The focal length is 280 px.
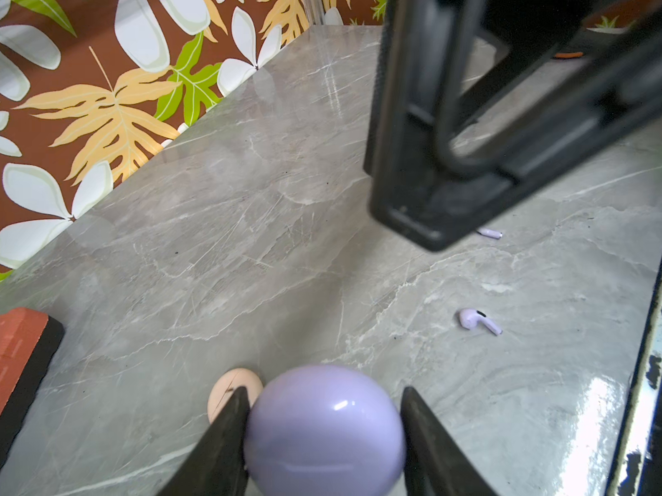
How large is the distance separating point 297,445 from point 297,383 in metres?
0.01

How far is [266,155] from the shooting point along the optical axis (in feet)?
1.49

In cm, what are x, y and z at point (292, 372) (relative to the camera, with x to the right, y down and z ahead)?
(-1.2, 3.6, 8.6)

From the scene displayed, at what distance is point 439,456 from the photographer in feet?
0.24

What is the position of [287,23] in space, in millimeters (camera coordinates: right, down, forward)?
(-112, -535, 707)

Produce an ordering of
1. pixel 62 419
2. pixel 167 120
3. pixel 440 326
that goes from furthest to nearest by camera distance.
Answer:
1. pixel 167 120
2. pixel 62 419
3. pixel 440 326

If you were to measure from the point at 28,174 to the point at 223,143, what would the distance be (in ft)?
1.02

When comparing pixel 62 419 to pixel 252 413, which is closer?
pixel 252 413

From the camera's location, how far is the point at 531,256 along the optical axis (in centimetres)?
26.7

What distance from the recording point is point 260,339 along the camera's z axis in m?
0.28

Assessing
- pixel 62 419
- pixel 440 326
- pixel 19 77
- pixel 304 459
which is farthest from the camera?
pixel 19 77

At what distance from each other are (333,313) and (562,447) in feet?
0.62

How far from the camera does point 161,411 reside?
267mm

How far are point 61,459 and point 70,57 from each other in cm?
52.8

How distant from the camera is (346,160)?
400 mm

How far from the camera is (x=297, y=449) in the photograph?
0.07m

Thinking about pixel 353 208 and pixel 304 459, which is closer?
pixel 304 459

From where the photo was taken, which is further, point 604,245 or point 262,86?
point 262,86

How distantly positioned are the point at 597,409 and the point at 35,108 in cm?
75.1

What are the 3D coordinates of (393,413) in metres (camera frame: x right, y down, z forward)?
(0.018, 0.044, 0.081)

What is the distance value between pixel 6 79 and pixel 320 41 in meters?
0.56

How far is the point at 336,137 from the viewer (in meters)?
0.44

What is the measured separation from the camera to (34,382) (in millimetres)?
306
